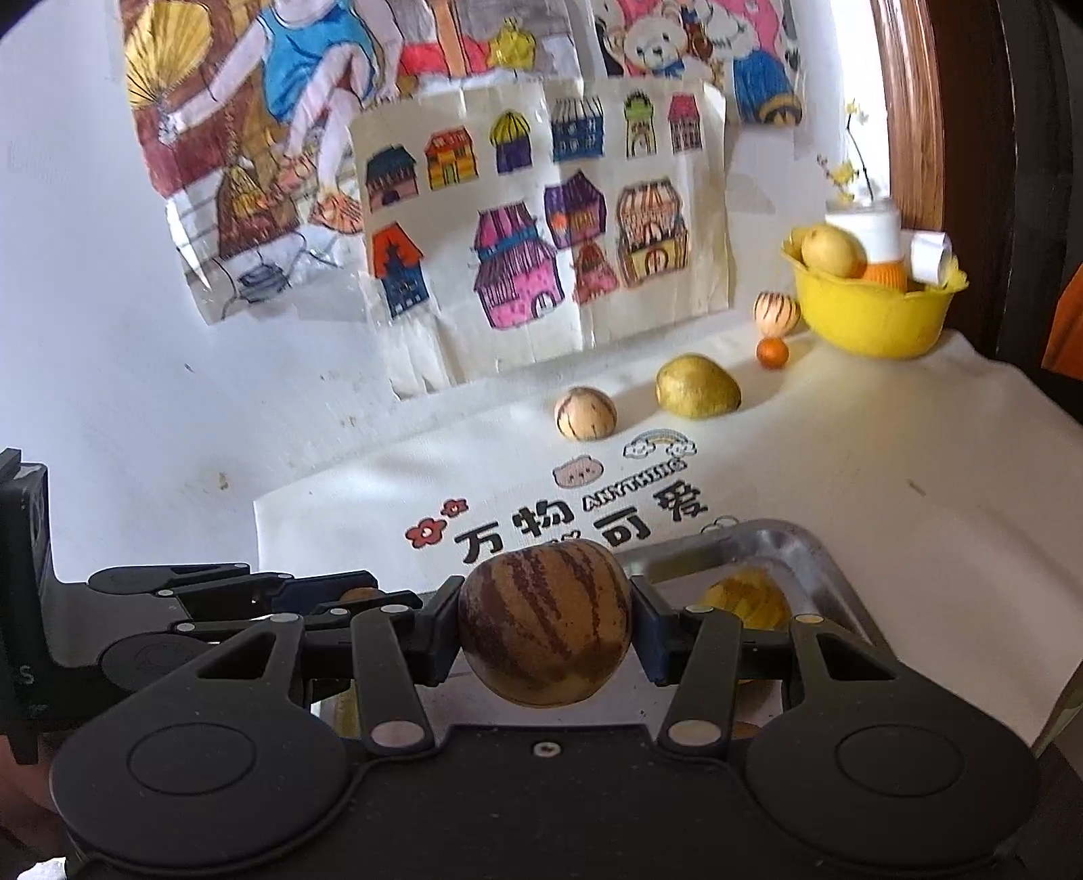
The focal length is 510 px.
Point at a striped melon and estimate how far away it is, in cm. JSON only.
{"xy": [545, 623], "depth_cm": 10.9}
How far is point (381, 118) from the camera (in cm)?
30.2
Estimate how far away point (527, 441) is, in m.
0.440
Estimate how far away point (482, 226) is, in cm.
39.5
